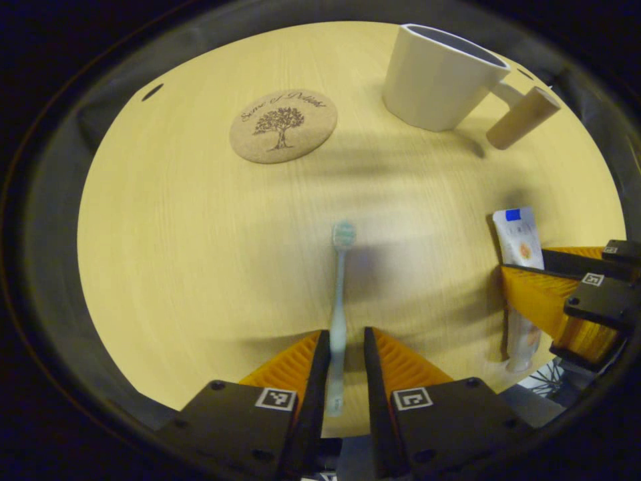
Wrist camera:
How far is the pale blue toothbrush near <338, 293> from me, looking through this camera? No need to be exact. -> ~0.13m
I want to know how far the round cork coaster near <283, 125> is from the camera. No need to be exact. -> ~0.14m
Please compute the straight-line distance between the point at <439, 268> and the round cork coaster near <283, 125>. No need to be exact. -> ~0.17m
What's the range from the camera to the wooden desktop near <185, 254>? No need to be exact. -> ~0.14m
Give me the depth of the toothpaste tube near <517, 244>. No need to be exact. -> ~0.11m
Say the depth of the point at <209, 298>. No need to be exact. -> ~0.14m
